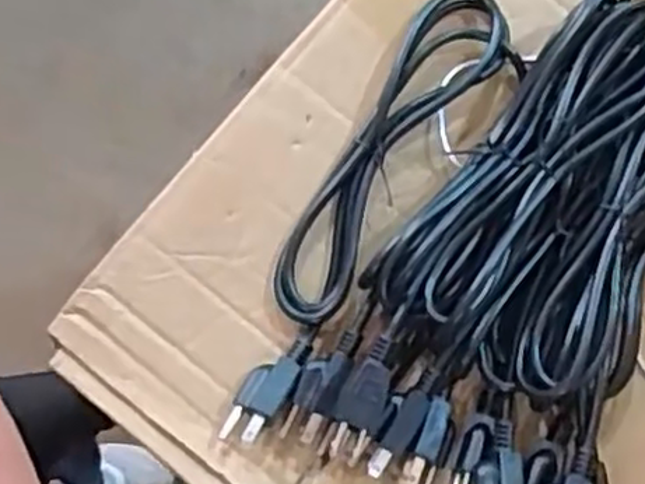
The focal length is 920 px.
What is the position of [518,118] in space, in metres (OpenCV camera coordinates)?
(0.112, -0.071, 0.522)

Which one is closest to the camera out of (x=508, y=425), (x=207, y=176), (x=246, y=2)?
(x=508, y=425)

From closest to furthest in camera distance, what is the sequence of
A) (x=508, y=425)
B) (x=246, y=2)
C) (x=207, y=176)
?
(x=508, y=425)
(x=207, y=176)
(x=246, y=2)

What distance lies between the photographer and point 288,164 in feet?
1.837

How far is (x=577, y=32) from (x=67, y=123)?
127.1 centimetres

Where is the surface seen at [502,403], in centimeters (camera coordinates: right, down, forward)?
(10.2, 9.1, 52.1)

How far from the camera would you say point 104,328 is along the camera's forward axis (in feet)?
1.767

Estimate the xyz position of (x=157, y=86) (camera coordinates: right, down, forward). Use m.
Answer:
(-0.285, -0.271, 1.607)

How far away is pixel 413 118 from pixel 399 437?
0.187 m

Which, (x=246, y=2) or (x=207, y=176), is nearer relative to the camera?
(x=207, y=176)

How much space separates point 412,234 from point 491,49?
13.0 cm

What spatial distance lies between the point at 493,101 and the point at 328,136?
0.109m

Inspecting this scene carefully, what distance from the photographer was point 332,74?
567mm

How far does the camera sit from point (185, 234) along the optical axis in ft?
1.809

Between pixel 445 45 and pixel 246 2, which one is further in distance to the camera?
pixel 246 2

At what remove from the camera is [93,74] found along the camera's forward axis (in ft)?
5.412

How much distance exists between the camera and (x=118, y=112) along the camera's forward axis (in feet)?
5.322

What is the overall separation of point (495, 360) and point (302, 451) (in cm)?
12.1

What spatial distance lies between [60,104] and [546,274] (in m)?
1.313

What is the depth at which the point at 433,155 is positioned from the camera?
1.850ft

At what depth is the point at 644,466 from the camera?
20.13 inches

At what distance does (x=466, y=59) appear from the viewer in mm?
565
